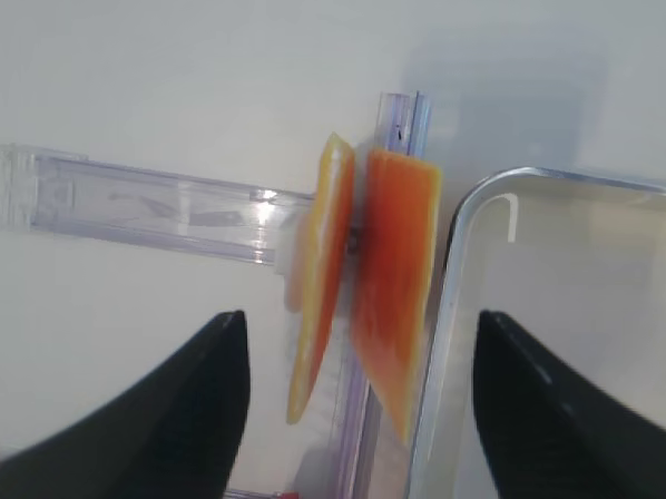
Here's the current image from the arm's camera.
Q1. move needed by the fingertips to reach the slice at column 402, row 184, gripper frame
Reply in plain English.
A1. Move the gripper 1.5 centimetres right, 1.1 centimetres up and 6.8 centimetres forward.

